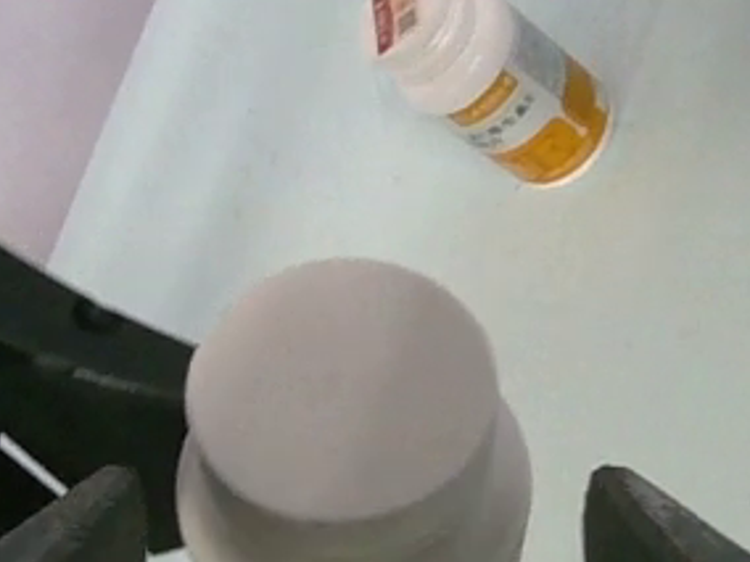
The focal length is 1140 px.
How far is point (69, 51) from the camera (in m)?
0.737
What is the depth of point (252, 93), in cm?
62.0
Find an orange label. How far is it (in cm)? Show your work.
Pixel: (547, 135)
Opposite edges: (524, 181), (598, 88)
Size in pixels = sqrt((598 - 524)^2 + (181 - 88)^2) = 119 px
True size: about 4.5 cm
Distance from the camera = focal length * true size / size in pixels = 1140 * 4.5 / 119 = 43.1 cm
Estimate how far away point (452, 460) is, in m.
0.134
